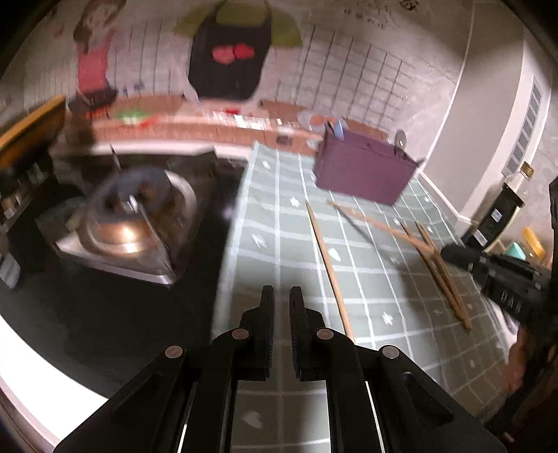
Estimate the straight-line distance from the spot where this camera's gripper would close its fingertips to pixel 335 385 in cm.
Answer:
8.2

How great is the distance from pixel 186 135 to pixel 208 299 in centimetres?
39.4

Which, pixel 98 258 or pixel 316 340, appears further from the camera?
pixel 98 258

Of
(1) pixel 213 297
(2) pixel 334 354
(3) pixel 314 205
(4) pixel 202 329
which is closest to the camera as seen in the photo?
(2) pixel 334 354

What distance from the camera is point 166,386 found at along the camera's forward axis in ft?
0.15

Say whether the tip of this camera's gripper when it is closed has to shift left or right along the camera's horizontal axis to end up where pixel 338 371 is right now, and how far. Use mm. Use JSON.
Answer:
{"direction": "right", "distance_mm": 19}

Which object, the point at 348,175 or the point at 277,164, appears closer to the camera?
the point at 348,175

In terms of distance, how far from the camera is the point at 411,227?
0.36 meters

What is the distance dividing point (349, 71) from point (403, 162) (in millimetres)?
225

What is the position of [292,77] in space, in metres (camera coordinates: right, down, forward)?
(0.026, -0.321, 0.349)

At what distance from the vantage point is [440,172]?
0.42 metres

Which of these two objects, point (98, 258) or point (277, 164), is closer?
point (98, 258)

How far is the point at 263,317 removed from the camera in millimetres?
92

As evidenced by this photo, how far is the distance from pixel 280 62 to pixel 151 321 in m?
0.47

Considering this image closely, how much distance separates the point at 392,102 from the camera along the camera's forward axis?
371 mm

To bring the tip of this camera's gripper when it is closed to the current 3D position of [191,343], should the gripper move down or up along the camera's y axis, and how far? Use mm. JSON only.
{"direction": "down", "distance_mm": 58}

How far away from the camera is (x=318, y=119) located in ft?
1.37

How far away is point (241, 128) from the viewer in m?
0.42

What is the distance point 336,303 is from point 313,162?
33.2cm

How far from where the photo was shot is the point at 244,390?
0.446 ft

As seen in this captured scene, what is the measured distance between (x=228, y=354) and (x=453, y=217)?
19.94 inches

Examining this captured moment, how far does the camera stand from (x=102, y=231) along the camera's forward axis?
0.20 meters

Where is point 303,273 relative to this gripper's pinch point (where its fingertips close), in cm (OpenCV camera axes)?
(2.7, 0.8, 10.9)

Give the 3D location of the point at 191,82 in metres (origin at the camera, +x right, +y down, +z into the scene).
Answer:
(-0.189, -0.325, 0.341)

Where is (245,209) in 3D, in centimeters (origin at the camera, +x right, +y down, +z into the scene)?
(-4.6, -3.5, 28.4)

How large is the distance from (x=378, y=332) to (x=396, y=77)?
49.7cm

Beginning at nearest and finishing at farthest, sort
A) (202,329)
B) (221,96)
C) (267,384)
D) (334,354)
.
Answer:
(334,354) < (267,384) < (202,329) < (221,96)
